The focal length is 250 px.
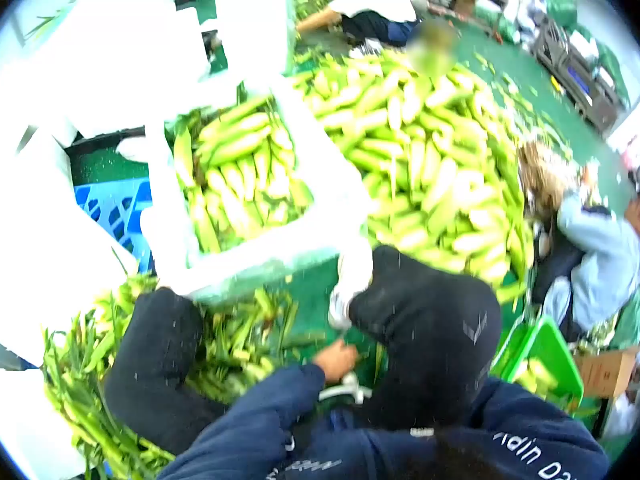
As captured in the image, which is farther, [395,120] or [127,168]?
[127,168]

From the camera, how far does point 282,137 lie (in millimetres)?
708

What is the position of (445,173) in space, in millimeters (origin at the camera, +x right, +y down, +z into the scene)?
(382, -199, 660)

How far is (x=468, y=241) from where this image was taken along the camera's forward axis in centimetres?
64.3

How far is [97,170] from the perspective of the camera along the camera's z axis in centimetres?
82.9

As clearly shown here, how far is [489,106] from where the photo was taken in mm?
695

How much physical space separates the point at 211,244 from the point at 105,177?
83.6 centimetres

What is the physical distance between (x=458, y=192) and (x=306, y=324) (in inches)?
24.06

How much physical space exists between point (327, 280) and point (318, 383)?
0.376 metres

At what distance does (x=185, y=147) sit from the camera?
62.3cm

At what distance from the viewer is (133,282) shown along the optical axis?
1.755 feet

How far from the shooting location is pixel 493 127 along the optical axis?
71.4cm

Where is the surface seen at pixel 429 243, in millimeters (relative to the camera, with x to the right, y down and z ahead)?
(343, 12, 714)

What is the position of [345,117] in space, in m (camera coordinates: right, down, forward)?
(0.094, -0.441, 0.809)

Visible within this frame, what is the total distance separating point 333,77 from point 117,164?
1.146 m

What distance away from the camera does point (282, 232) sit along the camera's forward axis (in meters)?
0.712

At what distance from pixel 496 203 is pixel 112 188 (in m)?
1.426

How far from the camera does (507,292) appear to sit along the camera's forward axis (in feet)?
2.597

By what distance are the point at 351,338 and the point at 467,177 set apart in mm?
630
